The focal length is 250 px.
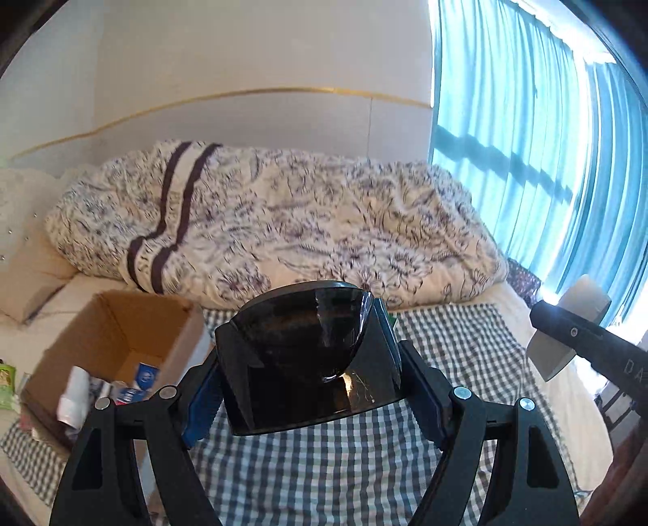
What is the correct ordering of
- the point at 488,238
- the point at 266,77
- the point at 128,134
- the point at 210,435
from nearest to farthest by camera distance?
1. the point at 210,435
2. the point at 488,238
3. the point at 266,77
4. the point at 128,134

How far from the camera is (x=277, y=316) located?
8.3 cm

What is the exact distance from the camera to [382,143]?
3.517 ft

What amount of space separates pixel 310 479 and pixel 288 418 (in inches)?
10.42

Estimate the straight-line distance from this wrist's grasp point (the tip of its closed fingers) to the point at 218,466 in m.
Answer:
0.267

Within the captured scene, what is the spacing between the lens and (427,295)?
0.507m

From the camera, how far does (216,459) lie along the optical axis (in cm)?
24.7

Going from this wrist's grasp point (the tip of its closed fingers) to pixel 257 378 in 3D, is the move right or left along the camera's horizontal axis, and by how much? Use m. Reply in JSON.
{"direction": "left", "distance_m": 0.019}

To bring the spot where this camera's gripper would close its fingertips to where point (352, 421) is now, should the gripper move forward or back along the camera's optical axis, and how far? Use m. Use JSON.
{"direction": "forward", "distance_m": 0.186}

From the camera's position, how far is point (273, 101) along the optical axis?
3.177ft

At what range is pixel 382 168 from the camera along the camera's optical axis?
0.750 meters

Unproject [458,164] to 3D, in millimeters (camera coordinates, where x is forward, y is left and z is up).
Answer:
(1167, -839, 656)

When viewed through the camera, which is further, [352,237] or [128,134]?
[128,134]

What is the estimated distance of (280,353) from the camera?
80 millimetres

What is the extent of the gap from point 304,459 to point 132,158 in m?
1.081

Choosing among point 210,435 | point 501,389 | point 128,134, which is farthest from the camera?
point 128,134

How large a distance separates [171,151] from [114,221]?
30.7 centimetres

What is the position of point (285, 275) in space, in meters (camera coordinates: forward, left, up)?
(0.511, 0.059, 0.005)

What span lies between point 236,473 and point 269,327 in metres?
0.292

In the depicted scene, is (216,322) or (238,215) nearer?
(216,322)

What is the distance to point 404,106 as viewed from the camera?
962 mm

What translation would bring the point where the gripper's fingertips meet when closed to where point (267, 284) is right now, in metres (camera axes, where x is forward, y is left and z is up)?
(0.373, 0.094, 0.020)

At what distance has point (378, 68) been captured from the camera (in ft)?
2.830

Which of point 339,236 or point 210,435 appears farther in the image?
point 339,236

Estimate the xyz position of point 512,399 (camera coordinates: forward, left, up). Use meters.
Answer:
(0.290, -0.345, -0.211)

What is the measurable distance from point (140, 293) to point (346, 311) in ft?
1.166

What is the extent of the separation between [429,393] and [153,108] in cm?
159.6
